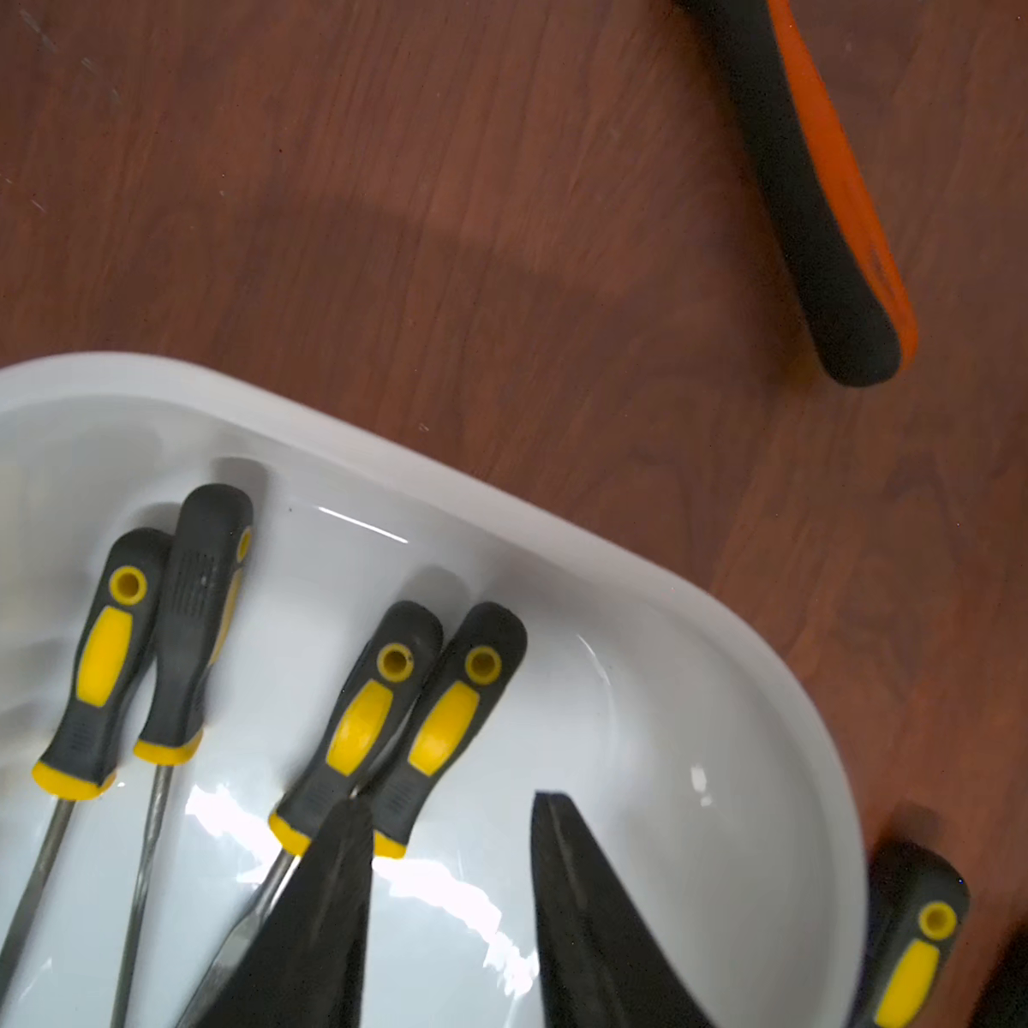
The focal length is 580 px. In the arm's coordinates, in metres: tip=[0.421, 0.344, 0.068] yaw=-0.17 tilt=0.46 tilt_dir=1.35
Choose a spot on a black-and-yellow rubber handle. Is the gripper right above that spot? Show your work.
Black-and-yellow rubber handle: at (74, 768)
Going straight down, the gripper lands at: (462, 746)
Offset right in the image ≈ -0.089 m
Offset up in the image ≈ -0.006 m
Image right, in the arm's axes = (cos(yaw), sin(yaw)) = (cos(-0.17), sin(-0.17)) = (0.986, -0.169)
Image up, in the arm's axes = (-sin(yaw), cos(yaw)) = (0.169, 0.986)
Move = offset right × image right + offset up × image up = -0.089 × (0.986, -0.169) + (-0.006) × (0.169, 0.986) = (-0.089, 0.009) m
New position = tip + move = (0.421, 0.344) + (-0.089, 0.009) = (0.332, 0.353) m
Length of the move = √((-0.089)² + 0.009²) = 0.089 m
Lined up (within 0.02 m)? 0.089 ≥ 0.02, so no
